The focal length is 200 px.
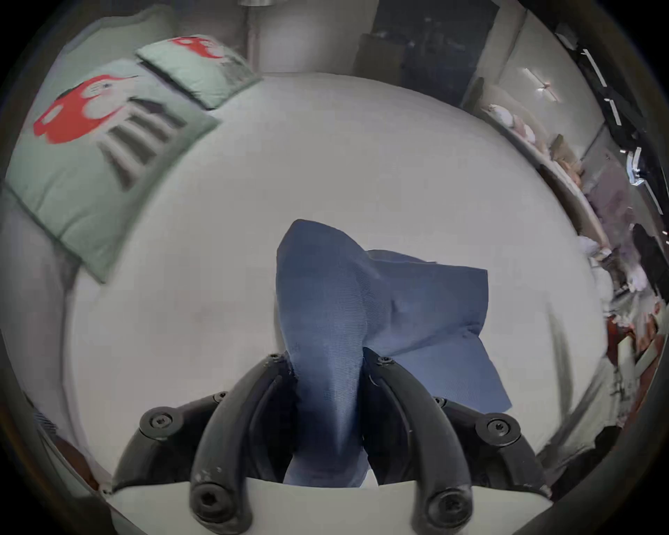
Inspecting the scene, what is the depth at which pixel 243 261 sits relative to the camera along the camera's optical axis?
0.195m

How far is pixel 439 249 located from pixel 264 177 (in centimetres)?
25.8

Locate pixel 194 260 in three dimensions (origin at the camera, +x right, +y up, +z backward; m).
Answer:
(-0.159, 0.008, -0.187)

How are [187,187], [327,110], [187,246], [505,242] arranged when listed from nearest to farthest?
[187,246] → [187,187] → [505,242] → [327,110]

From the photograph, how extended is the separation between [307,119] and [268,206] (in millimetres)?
281

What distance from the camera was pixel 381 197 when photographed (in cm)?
26.0

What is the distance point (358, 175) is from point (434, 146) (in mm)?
272

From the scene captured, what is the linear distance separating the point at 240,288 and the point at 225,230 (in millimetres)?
78

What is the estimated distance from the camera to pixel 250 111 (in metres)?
0.373

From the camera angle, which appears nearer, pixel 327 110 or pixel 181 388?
pixel 181 388

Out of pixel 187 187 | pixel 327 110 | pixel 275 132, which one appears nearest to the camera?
pixel 187 187

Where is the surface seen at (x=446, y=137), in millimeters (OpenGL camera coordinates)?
(325, 380, -436)

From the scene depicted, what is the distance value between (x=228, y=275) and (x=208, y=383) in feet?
0.363

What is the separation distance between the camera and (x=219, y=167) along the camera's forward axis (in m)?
0.258

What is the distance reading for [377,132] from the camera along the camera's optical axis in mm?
362

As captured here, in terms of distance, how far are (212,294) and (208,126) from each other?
0.387 meters

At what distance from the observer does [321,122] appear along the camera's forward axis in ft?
1.169

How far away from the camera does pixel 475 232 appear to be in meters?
0.259

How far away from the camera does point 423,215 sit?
25.5cm

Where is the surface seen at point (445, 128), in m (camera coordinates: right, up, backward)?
(0.369, 0.464, -0.484)

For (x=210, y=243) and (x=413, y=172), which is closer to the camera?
(x=210, y=243)

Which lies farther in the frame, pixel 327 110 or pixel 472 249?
pixel 327 110

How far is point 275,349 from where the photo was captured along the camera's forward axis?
0.531ft
